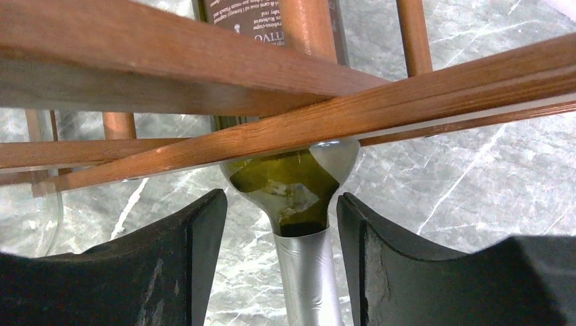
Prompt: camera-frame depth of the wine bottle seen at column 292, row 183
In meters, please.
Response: Around 0.121 meters

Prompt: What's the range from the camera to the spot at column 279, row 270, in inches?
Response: Around 9.0 inches

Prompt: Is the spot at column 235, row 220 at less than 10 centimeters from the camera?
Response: Nope

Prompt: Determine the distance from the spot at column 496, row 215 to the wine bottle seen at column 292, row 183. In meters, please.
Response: Around 0.225 meters

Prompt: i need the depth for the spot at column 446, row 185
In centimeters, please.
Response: Around 24.9 centimeters

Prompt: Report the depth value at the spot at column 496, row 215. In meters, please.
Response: Around 0.254 meters

